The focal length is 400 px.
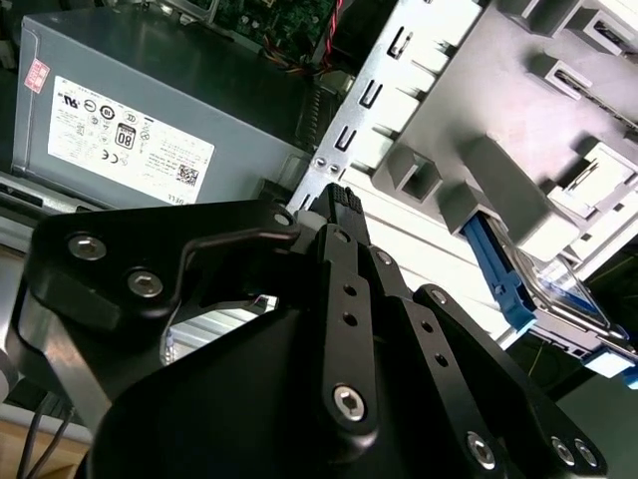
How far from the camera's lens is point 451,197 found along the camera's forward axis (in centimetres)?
37.6

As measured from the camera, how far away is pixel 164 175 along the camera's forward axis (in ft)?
0.676

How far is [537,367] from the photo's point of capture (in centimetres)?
170.8

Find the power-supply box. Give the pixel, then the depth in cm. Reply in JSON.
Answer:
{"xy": [149, 100], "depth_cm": 18.6}

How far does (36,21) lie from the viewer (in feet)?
0.556

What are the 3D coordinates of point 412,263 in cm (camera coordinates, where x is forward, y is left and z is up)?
(43.0, -10.3, -2.9)

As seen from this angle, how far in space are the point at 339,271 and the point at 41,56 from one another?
176 mm

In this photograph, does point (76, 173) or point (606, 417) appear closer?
point (76, 173)

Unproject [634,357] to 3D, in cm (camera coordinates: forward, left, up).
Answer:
(27.3, -22.2, -8.4)

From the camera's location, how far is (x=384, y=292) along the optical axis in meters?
0.110

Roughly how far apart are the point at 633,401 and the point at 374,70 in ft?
6.435

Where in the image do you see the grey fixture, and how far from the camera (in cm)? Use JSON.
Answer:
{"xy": [469, 141], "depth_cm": 34.7}

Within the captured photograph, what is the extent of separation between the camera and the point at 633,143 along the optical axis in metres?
0.337

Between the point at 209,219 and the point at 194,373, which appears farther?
the point at 209,219

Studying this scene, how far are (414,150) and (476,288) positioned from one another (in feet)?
0.624

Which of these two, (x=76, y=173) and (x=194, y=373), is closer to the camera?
(x=194, y=373)

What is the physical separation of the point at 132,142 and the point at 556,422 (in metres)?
0.204

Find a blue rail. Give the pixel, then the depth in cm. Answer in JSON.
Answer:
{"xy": [494, 267], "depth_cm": 29.5}

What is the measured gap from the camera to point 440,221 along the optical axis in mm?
393

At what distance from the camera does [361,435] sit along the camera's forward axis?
2.36 inches
